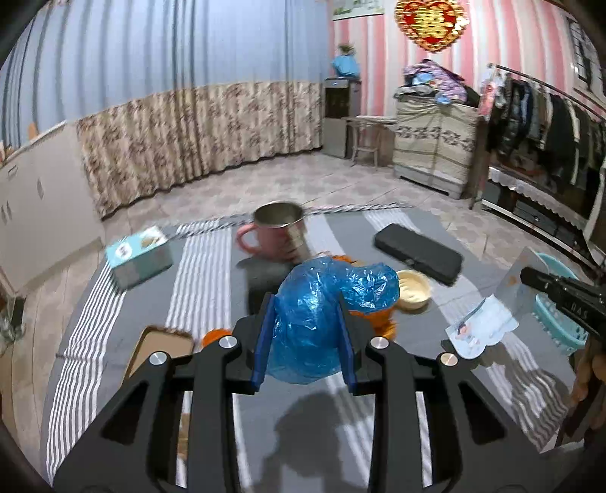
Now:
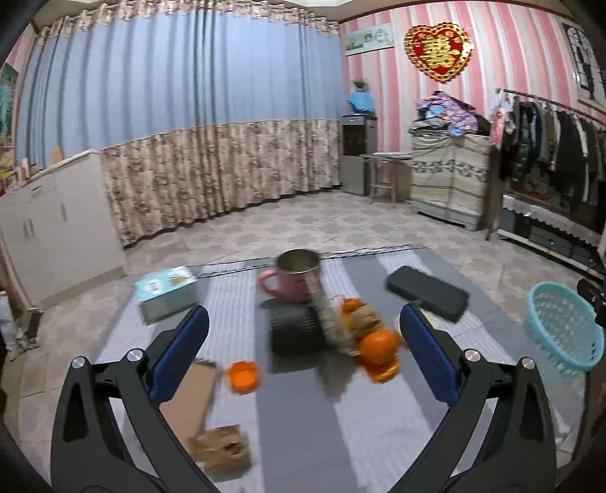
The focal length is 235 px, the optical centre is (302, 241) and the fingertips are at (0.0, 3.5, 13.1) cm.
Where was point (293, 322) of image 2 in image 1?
[274, 281]
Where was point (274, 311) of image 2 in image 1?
[253, 270]
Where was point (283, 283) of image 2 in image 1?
[262, 239]
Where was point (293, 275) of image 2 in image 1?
[274, 229]
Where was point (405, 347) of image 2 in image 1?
[400, 310]
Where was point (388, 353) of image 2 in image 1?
[382, 316]
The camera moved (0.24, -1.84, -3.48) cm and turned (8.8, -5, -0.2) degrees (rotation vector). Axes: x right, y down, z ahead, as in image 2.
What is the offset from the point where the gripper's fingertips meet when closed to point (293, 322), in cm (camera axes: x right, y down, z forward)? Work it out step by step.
Same point in image 1: (274, 281)
Lens distortion: small
With the camera's turn undone = (274, 281) rotated by (-8.8, 5, 0.2) degrees = (294, 319)
Shift in y = 319 - 322 = -3 px, too small to triangulate
Depth by eye: about 26.1 cm
Right of the camera: about -1.1 cm
Down from the camera: about 9.4 cm
Offset = (right, down, depth) - fingertips = (-1.1, 9.4, 26.1) - (0.0, 3.5, 13.1) = (-1.1, 5.9, 13.0) cm
Between the fingers? no
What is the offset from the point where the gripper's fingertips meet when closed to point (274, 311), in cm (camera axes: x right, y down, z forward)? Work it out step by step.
Same point in image 1: (253, 270)
Lens distortion: small
With the camera's turn undone = (253, 270) rotated by (-8.8, 5, 0.2) degrees = (273, 307)
Shift in y = 307 - 311 = -4 px, too small to triangulate
Depth by eye: about 27.1 cm
Right of the camera: about -3.3 cm
Down from the camera: about 8.3 cm
Offset = (right, down, depth) - fingertips = (-3.3, 8.3, 27.1) - (0.0, 3.5, 13.1) = (-3.3, 4.8, 14.0) cm
Between the fingers? no
